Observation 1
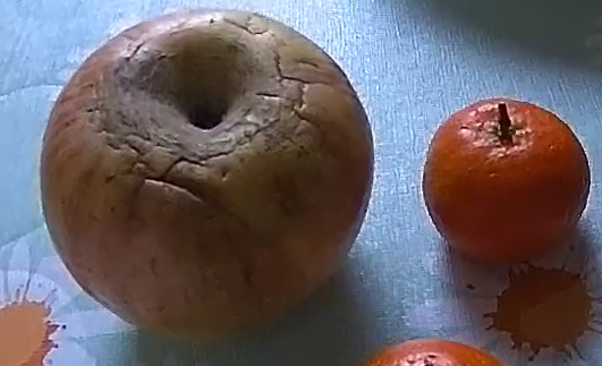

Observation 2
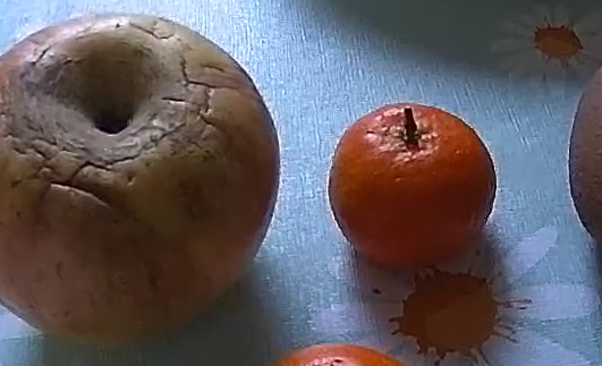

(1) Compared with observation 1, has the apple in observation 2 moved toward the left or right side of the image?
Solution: Left.
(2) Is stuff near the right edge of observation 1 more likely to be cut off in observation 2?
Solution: No.
